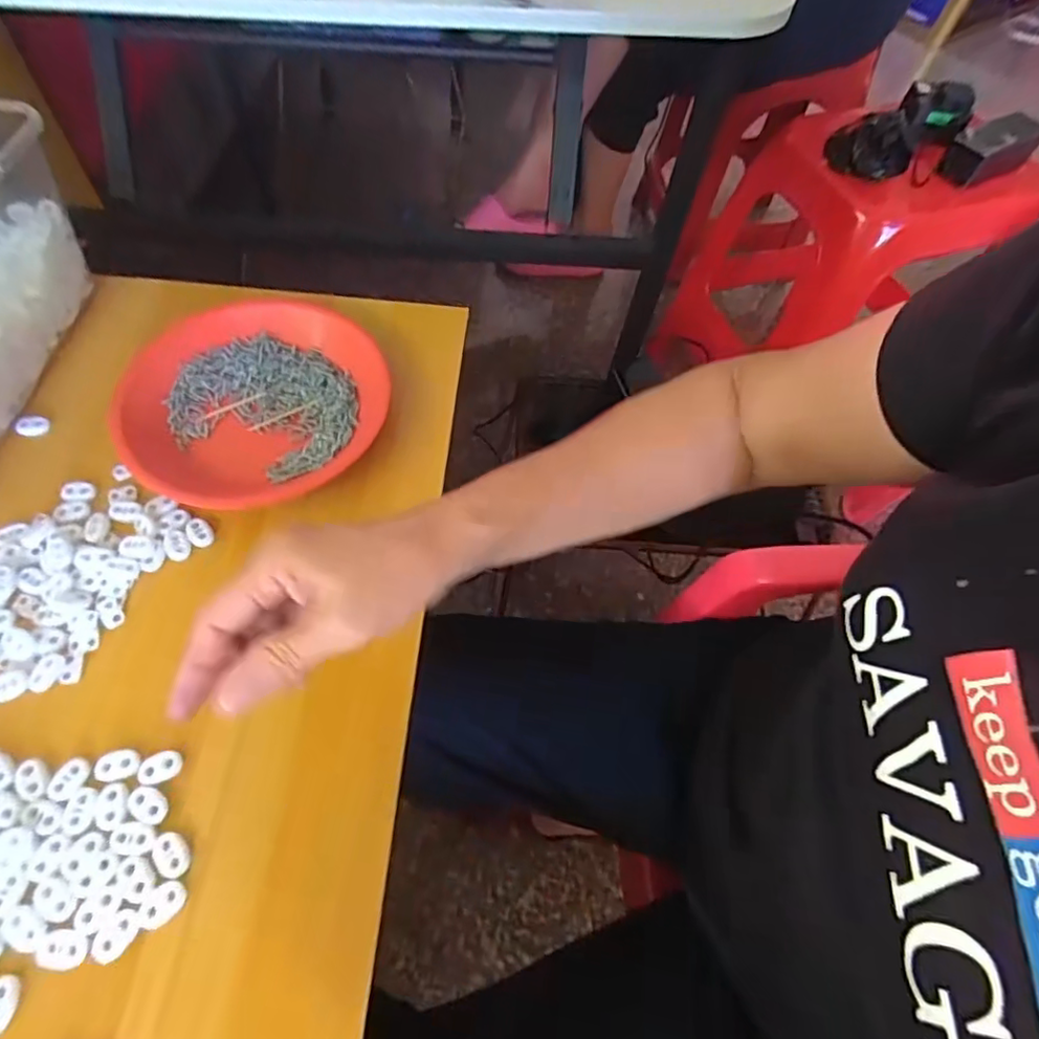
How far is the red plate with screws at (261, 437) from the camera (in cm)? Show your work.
Edges: (110, 402), (391, 402)
Physical size ≈ 21.5 cm
Size in the image = 391 − 110 = 281 px
Focal length ≈ 610 px
Depth = focal length × physical size / size in the image = 610 × 21.5 / 281 = 46.7 cm
